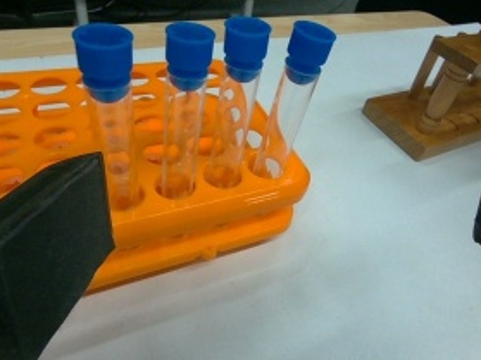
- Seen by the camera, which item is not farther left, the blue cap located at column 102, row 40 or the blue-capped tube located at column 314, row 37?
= the blue-capped tube
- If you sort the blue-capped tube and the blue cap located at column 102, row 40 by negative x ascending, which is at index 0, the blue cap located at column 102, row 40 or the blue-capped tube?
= the blue-capped tube
